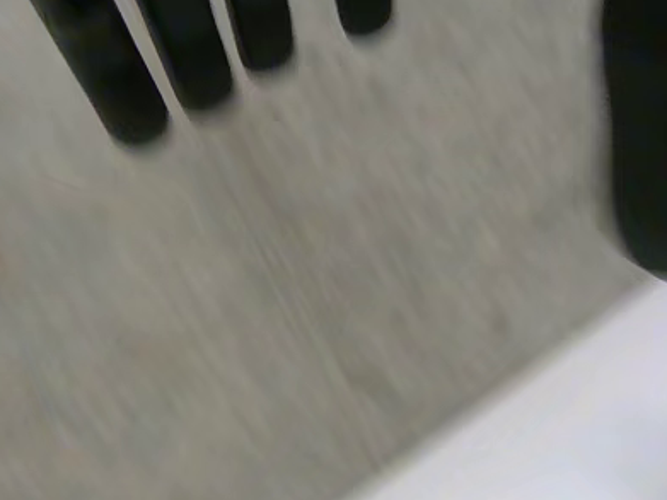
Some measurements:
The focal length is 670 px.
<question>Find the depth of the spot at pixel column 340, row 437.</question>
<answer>About 76.1 cm.</answer>
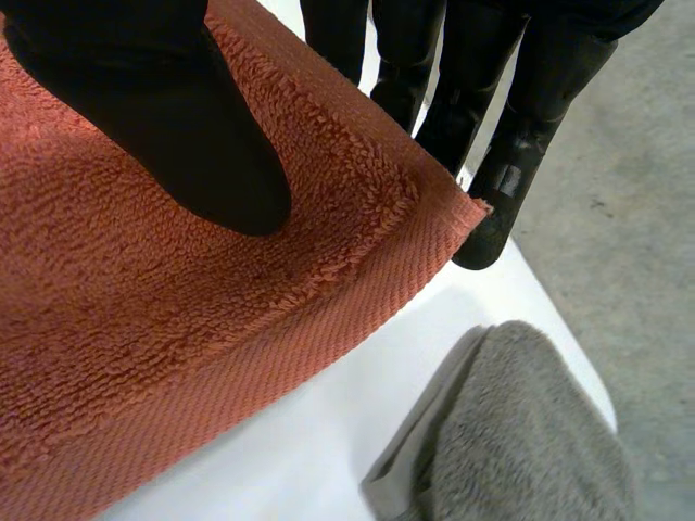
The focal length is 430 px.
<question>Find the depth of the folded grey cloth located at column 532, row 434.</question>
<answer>About 22.8 cm.</answer>
